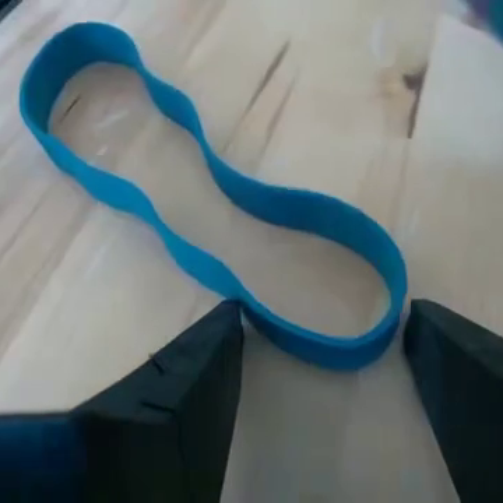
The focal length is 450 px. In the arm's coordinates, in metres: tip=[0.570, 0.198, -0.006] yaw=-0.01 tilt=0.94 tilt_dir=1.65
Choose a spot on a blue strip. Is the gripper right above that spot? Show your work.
Blue strip: pixel (302, 210)
Going straight down, the gripper lands at: (330, 330)
Error right in the picture ≈ -0.005 m
Error up in the picture ≈ 0.031 m
Picture right, in the arm's axes = (cos(yaw), sin(yaw)) = (cos(-0.01), sin(-0.01)) = (1.000, -0.010)
Picture up, in the arm's axes = (-sin(yaw), cos(yaw)) = (0.010, 1.000)
Move = error right * picture right + error up * picture up = -0.005 * (1.000, -0.010) + 0.031 * (0.010, 1.000) = (-0.005, 0.031) m
New position = tip + move = (0.570, 0.198) + (-0.005, 0.031) = (0.565, 0.229) m
Length of the move = sqrt((-0.005)^2 + 0.031^2) = 0.031 m
Lined up (within 0.02 m)? 0.031 >= 0.02, so no
